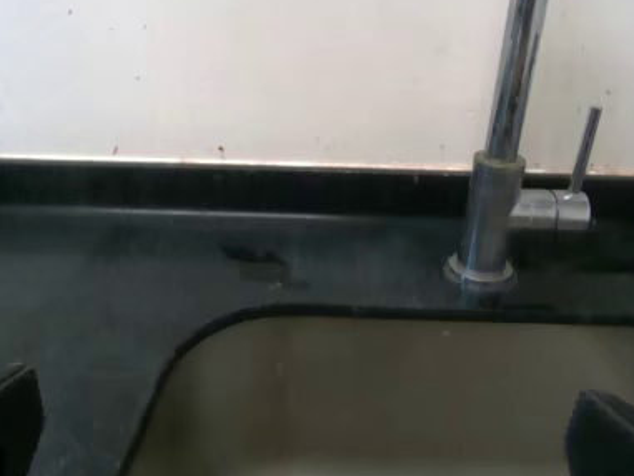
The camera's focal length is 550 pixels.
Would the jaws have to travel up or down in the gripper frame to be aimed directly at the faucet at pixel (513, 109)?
down
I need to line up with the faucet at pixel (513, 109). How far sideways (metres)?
right 0.137 metres
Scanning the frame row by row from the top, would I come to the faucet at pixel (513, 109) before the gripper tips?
yes
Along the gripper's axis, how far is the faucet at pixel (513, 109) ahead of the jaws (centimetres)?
~29.4 centimetres
